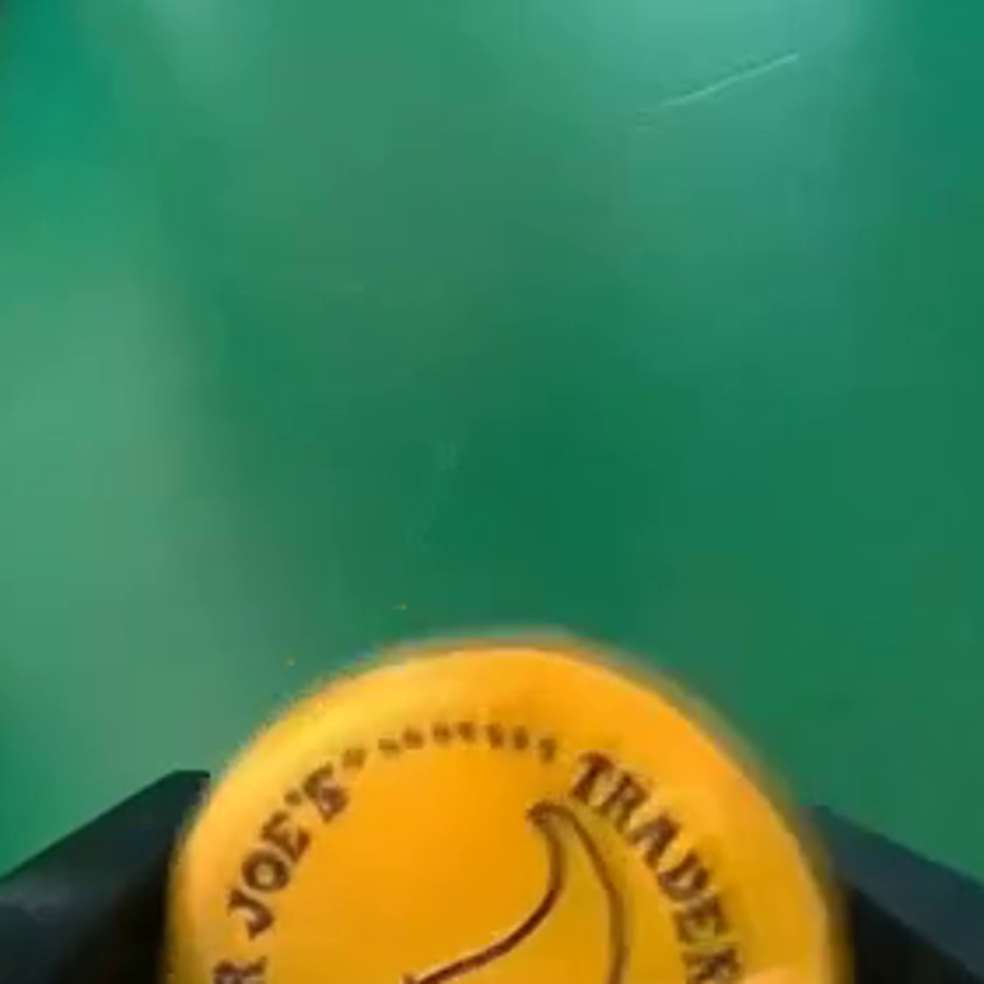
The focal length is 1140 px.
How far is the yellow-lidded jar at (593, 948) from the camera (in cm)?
7.7
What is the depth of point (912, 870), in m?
0.081
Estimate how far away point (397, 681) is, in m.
0.081
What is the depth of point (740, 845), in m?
0.075
